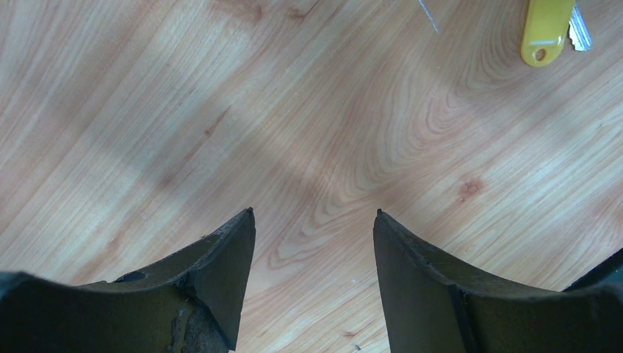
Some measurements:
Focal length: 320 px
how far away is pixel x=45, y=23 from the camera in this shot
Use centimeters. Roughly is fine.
About 15 cm.
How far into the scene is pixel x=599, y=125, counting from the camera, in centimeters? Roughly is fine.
Roughly 19 cm.
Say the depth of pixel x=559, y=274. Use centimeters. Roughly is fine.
Its depth is about 22 cm.
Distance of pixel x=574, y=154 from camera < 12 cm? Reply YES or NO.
NO
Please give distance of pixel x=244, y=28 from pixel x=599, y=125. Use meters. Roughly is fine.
My estimate is 0.21 m.
